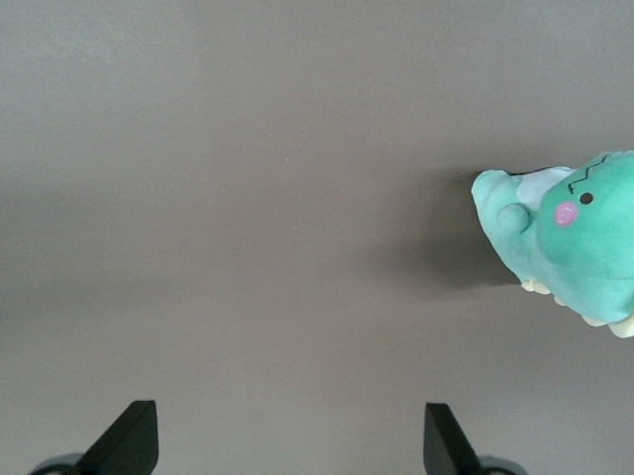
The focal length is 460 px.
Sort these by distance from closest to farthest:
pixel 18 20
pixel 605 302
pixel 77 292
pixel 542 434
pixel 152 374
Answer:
pixel 605 302 < pixel 18 20 < pixel 77 292 < pixel 152 374 < pixel 542 434

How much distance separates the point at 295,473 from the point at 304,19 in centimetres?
51.6

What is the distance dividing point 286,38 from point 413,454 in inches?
19.60

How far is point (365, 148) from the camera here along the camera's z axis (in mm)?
440

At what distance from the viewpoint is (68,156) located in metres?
0.434

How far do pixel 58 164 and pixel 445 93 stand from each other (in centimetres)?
37.2

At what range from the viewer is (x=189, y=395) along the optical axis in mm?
522

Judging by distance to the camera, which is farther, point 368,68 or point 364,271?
point 364,271

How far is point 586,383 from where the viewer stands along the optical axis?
535mm

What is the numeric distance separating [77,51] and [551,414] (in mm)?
646

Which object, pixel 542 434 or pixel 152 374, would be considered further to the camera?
pixel 542 434

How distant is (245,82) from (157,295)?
236mm

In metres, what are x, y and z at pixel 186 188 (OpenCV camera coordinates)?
(-0.127, -0.047, 0.447)

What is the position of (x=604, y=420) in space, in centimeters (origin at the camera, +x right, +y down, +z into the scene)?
(36.0, 22.9, 55.3)

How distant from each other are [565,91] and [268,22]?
0.930 feet

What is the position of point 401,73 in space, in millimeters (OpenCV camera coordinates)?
(78, -151, 420)

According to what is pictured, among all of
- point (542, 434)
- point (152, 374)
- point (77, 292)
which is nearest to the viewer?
point (77, 292)

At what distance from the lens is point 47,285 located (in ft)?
1.555

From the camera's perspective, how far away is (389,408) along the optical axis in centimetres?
53.7

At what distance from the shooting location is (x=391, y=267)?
48.0 centimetres

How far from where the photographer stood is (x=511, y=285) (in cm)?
49.0

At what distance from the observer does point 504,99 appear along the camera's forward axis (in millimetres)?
429

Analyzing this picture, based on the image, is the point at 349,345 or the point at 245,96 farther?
the point at 349,345
